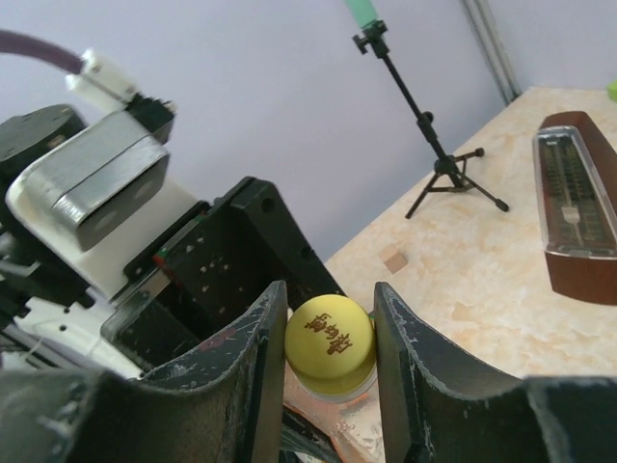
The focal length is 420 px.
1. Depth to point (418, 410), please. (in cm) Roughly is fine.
It's 7 centimetres away.
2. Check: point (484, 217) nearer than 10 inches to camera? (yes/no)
No
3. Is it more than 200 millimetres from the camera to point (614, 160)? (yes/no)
Yes
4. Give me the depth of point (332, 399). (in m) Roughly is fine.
The depth is 0.13 metres.
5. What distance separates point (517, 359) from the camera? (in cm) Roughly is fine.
Close to 43 centimetres.
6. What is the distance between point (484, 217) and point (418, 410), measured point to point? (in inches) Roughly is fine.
About 24 inches apart.
